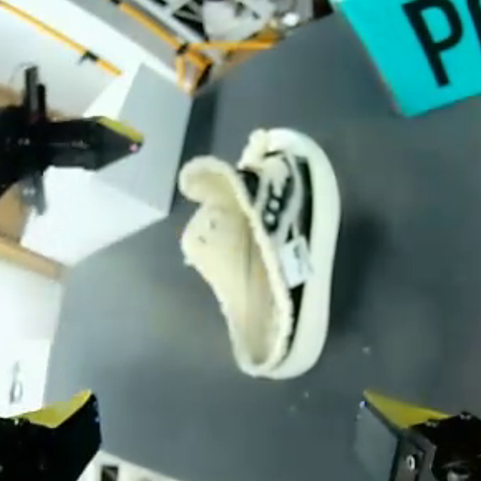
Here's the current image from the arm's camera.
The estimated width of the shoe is 14.1 cm.
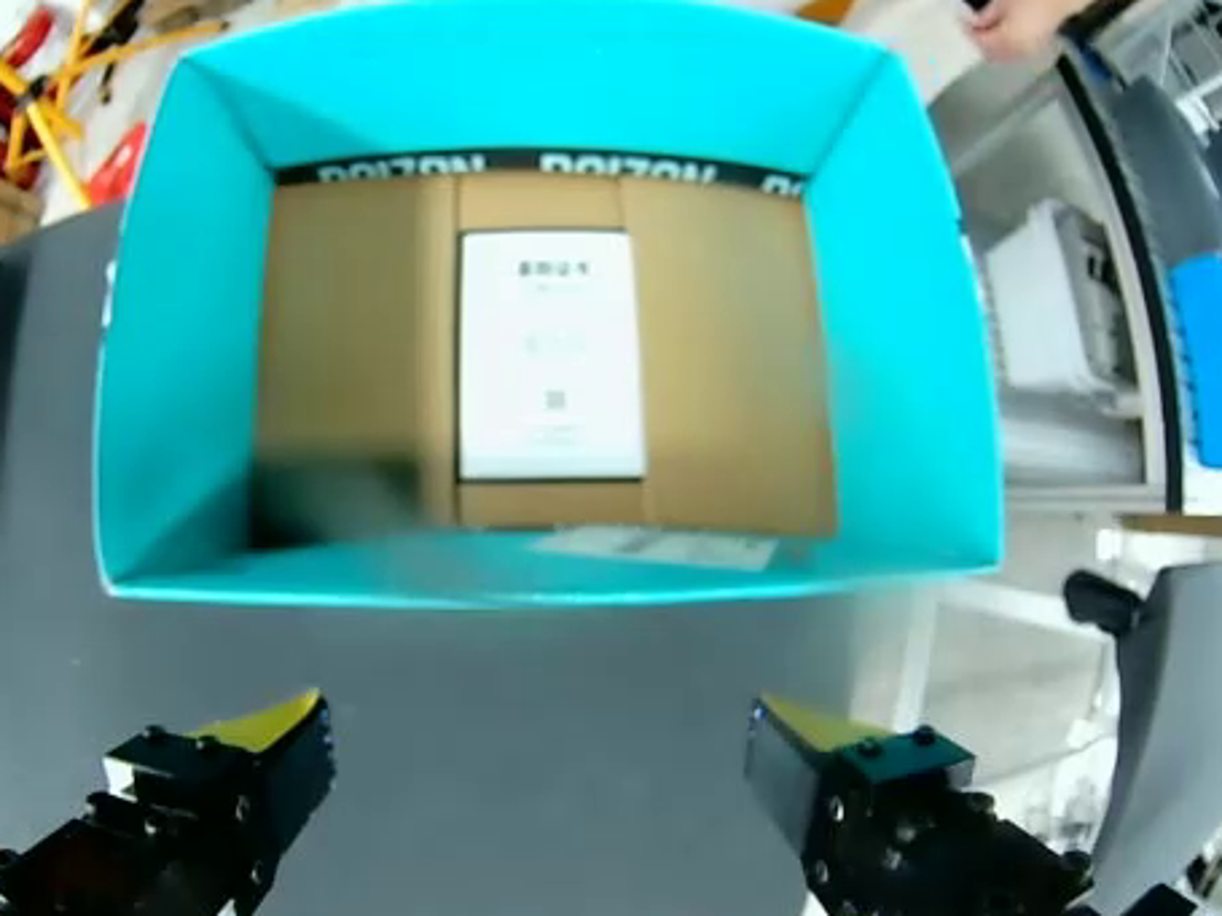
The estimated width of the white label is 11.1 cm.
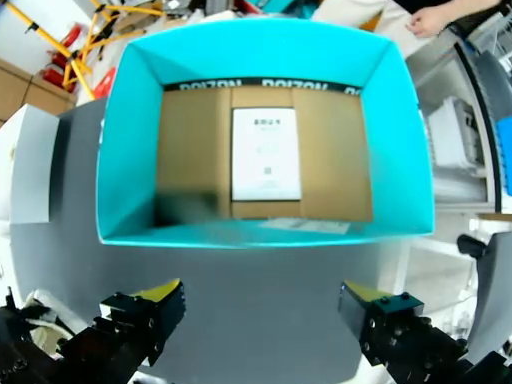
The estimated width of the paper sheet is 11.1 cm.
